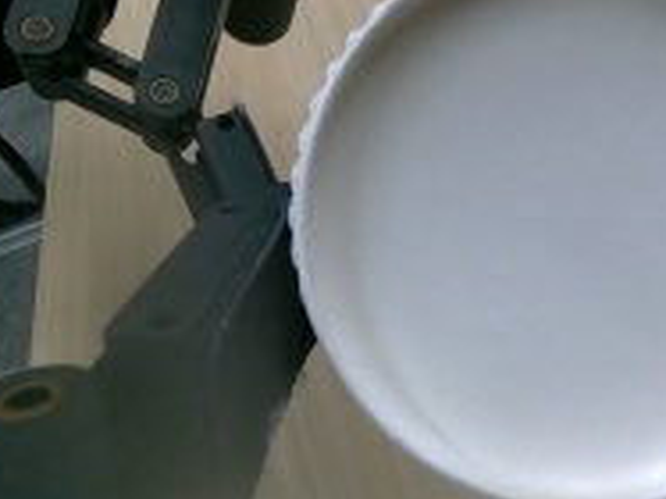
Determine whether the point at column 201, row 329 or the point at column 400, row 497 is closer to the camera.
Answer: point at column 201, row 329
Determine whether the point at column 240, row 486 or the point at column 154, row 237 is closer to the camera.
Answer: point at column 240, row 486
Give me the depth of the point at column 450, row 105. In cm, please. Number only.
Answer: 7.8
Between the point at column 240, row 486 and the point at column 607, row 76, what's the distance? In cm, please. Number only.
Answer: 5.3
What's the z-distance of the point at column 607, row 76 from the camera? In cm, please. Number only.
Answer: 7.4
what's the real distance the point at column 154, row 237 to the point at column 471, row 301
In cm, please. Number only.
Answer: 24.9
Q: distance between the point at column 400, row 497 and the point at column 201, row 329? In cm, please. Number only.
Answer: 15.7
